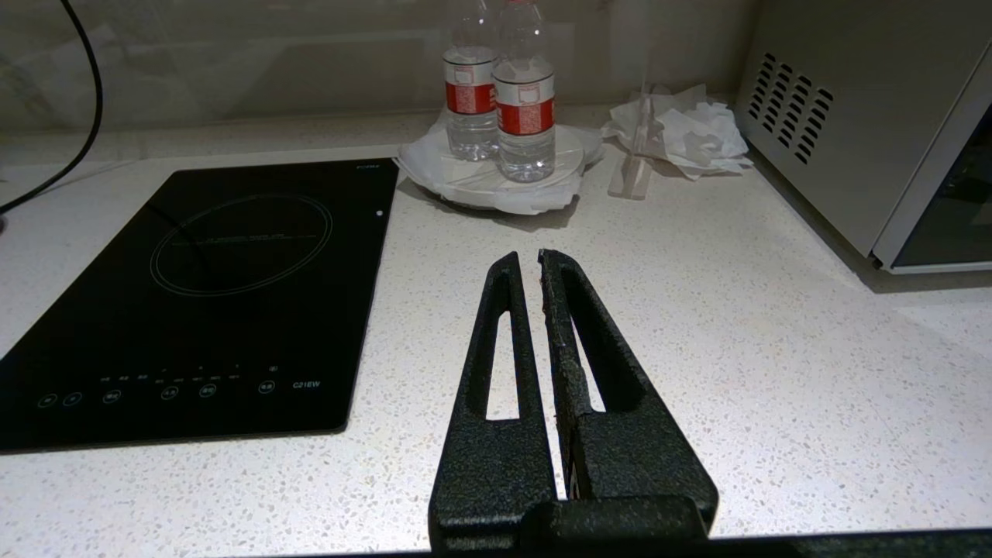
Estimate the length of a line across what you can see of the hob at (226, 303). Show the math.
Actual span ≈ 32.1 cm
Opposite edges: (41, 315), (373, 294)
Span in pixels = √((373 - 41)² + (315 - 294)²) = 333 px
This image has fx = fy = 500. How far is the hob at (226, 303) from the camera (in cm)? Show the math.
Distance from the camera = focal length · actual span / span in pixels = 500 · 32.1 / 333 = 48.2 cm
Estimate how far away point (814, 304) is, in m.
0.462
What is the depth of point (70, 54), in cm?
65.7
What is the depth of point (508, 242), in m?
0.546
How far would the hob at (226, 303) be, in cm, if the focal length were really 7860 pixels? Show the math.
Distance from the camera = focal length · actual span / span in pixels = 7860 · 32.1 / 333 = 757.7 cm
